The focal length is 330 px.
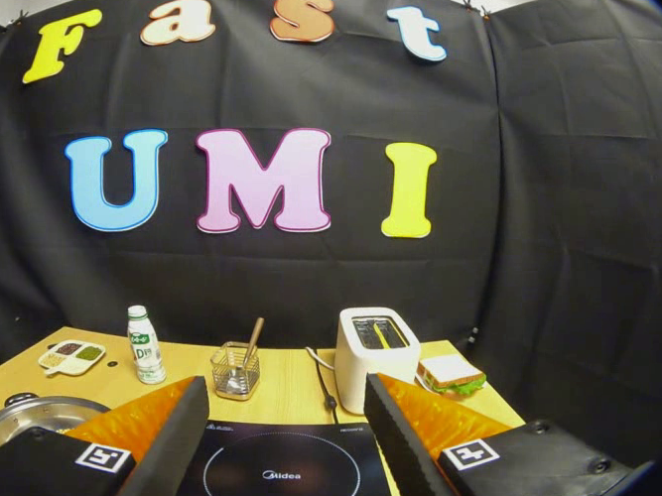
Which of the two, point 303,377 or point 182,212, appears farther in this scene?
point 182,212

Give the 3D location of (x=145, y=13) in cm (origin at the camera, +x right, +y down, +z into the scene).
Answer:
(-57.9, -90.1, 64.1)

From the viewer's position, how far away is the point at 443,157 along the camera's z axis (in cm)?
95.0

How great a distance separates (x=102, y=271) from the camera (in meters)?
0.793

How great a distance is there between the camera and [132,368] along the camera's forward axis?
628 mm

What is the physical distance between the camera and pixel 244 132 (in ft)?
2.721

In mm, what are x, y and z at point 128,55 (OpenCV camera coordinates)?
(-603, -690, 665)

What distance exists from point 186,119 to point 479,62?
1.093m

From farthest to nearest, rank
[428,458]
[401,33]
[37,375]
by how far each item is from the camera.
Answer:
[401,33] → [37,375] → [428,458]

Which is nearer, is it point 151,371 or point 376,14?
point 151,371

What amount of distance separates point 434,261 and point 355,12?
1.019 metres

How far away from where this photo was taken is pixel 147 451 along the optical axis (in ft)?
0.225

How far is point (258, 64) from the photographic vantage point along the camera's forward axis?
79.9cm

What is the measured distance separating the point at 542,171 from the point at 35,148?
162.7 centimetres

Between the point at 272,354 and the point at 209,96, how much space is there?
0.844 meters

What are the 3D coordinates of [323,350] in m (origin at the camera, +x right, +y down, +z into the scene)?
(-0.015, 0.305, 0.798)

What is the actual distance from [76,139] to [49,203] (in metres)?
0.242

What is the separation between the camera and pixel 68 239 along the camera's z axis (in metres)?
0.728

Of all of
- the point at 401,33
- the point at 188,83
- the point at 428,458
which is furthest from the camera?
the point at 401,33

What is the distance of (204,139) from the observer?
2.639ft

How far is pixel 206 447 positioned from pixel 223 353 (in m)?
0.292

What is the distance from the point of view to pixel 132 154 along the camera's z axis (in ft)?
2.432

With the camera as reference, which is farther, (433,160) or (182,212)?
(433,160)
